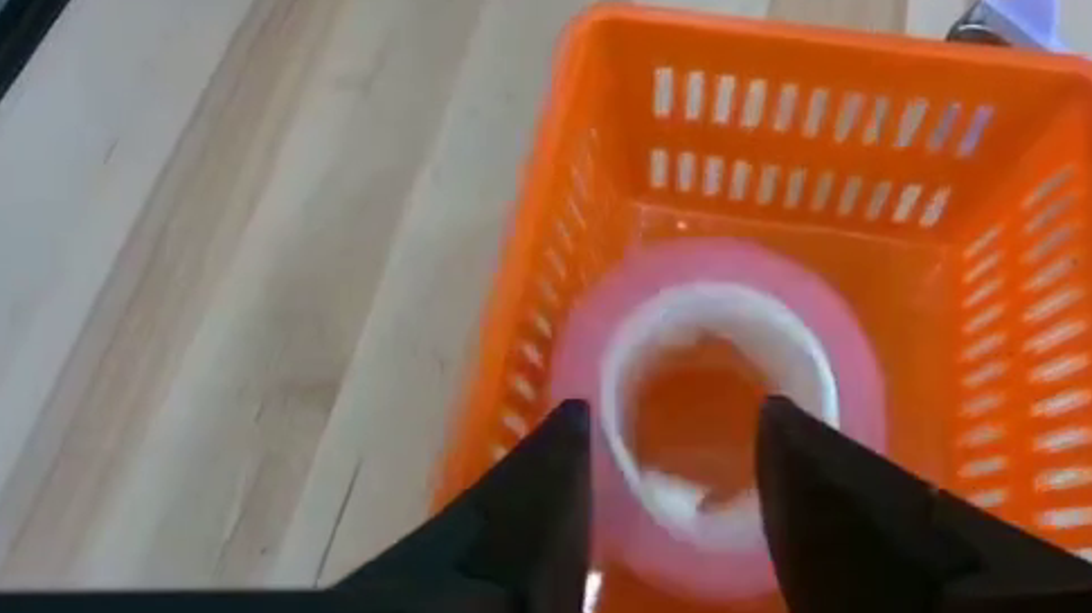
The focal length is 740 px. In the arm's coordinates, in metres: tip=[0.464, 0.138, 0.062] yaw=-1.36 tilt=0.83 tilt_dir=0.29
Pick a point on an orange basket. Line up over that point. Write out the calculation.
Orange basket: at (1041, 298)
Going straight down, the gripper lands at: (693, 524)
Gap right in the picture ≈ 0.074 m
Gap up in the picture ≈ 0.038 m
Picture right, in the arm's axes = (cos(yaw), sin(yaw)) = (cos(-1.36), sin(-1.36)) = (0.209, -0.978)
Picture up, in the arm's axes = (-sin(yaw), cos(yaw)) = (0.978, 0.209)
Move = gap right × picture right + gap up × picture up = 0.074 × (0.209, -0.978) + 0.038 × (0.978, 0.209) = (0.053, -0.064) m
Target = tip + move = (0.464, 0.138) + (0.053, -0.064) = (0.517, 0.074) m
Length of the move = √(0.053² + (-0.064)²) = 0.083 m
Lined up already (within 0.02 m)? 0.083 ≥ 0.02, so no
